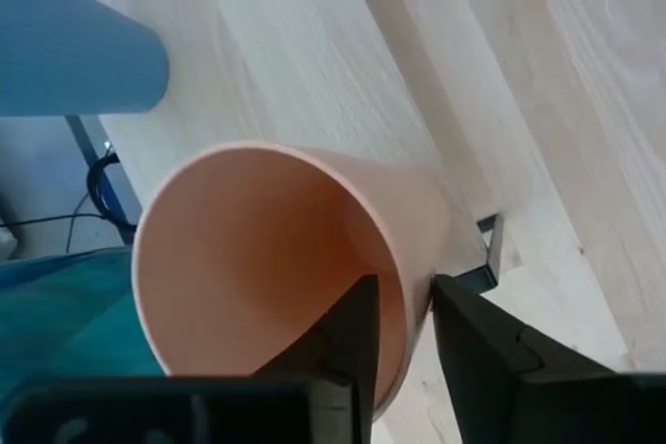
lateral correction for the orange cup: left
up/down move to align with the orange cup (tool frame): up by 0.6 cm
